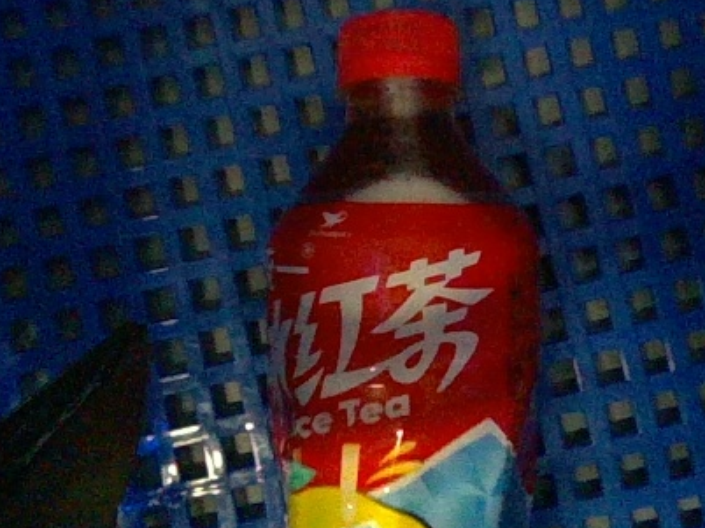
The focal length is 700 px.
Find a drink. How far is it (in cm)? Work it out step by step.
Location: (404, 295)
Edges: (270, 308), (537, 308)
Apparent size = 537 - 270 = 267 px
Real size ≈ 5.9 cm
Depth = focal length · real size / apparent size = 700 · 5.9 / 267 = 15.5 cm
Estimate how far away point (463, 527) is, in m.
0.144
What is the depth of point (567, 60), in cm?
21.0
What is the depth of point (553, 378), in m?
0.202
